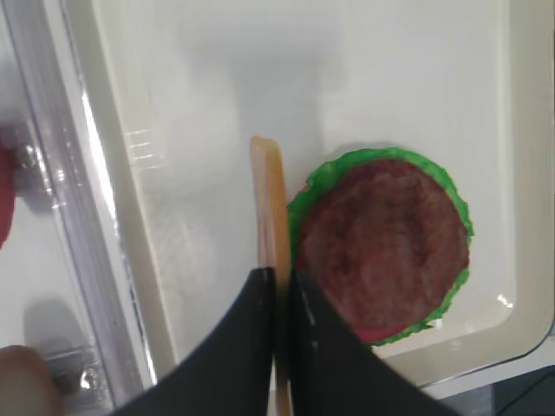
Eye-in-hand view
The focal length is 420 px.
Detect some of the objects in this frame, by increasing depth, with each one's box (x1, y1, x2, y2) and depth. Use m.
- toy burger patty: [290, 151, 472, 343]; 0.222 m
- clear plastic container: [0, 0, 152, 414]; 0.239 m
- white plastic tray: [95, 0, 554, 385]; 0.257 m

